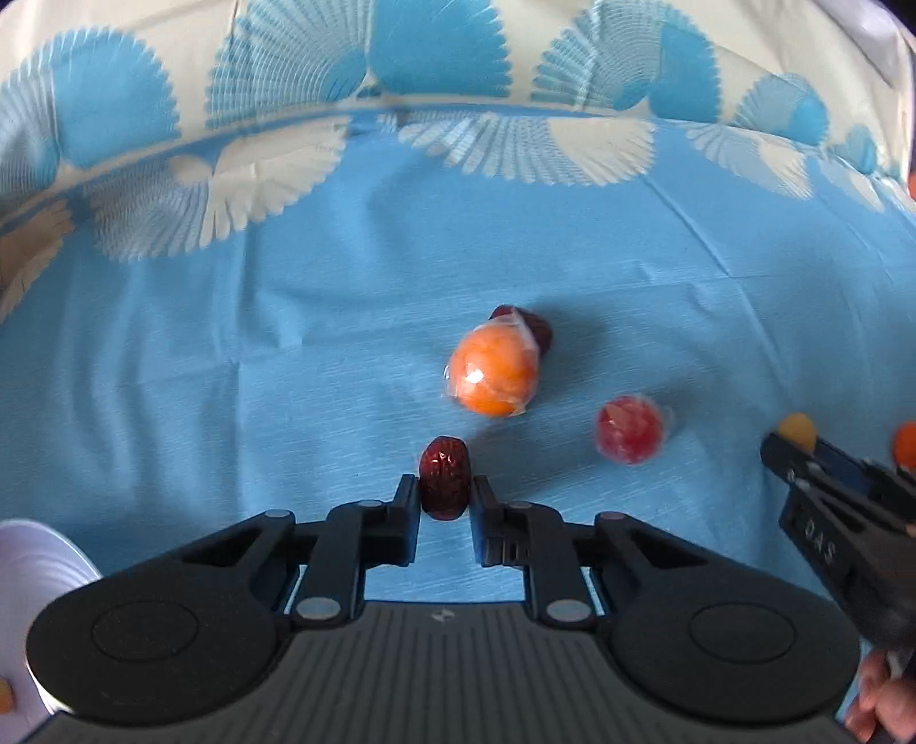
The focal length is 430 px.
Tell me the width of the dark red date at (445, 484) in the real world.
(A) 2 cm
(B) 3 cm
(A) 2 cm

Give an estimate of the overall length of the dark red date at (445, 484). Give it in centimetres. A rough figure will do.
3 cm

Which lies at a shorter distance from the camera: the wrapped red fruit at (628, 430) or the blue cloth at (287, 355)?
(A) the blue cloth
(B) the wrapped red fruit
(B) the wrapped red fruit

